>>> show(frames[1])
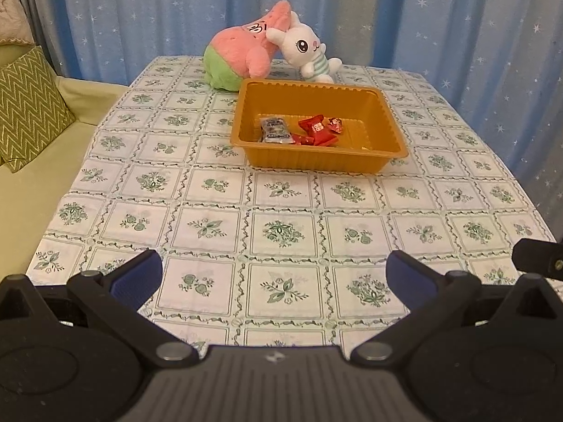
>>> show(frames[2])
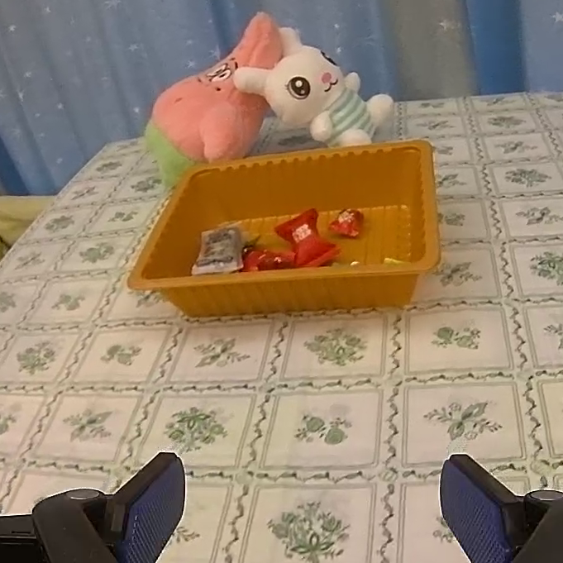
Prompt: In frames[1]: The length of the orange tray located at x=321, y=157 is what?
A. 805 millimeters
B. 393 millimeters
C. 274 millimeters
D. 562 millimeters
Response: C

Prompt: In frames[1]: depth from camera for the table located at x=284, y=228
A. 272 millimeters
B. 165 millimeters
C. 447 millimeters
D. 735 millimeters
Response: C

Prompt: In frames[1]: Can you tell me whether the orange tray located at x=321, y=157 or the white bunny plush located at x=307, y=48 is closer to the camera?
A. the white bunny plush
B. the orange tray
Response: B

